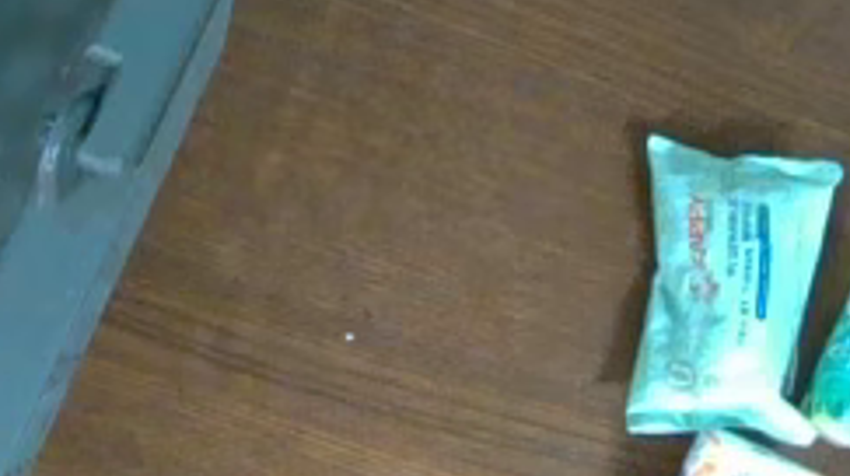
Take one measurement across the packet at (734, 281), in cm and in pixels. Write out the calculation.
Real size: about 11.4 cm
Edge pixels: (723, 425), (744, 160)
Size in pixels = sqrt((744 - 723)^2 + (425 - 160)^2) = 266 px
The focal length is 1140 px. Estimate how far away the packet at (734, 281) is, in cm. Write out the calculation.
Depth = focal length * real size / size in pixels = 1140 * 11.4 / 266 = 48.9 cm
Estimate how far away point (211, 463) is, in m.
0.455
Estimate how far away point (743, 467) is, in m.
0.455
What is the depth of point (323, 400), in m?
0.467
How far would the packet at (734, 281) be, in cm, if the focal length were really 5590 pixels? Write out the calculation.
Depth = focal length * real size / size in pixels = 5590 * 11.4 / 266 = 239.6 cm
